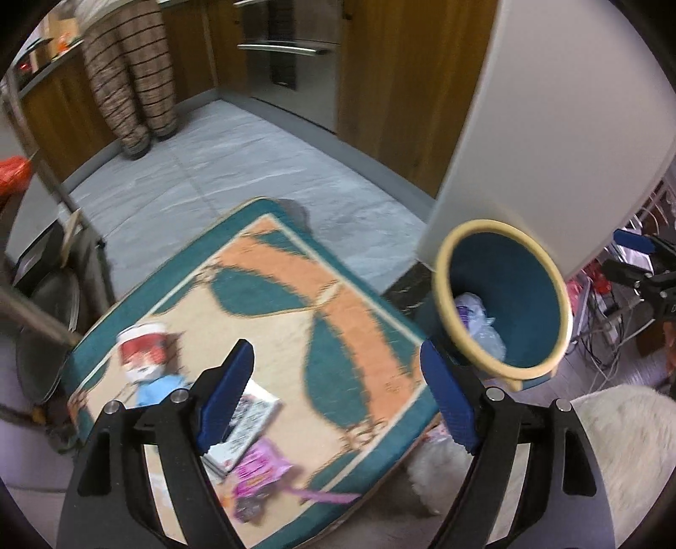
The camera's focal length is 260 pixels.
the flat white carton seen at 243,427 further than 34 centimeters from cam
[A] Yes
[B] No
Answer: B
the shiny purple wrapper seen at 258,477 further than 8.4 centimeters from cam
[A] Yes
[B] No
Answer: A
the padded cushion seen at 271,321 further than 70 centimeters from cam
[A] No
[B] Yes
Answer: A
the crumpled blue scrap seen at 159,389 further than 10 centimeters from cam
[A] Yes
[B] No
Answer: A
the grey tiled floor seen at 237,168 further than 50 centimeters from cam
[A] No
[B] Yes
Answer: B
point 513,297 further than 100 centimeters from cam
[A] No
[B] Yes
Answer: A
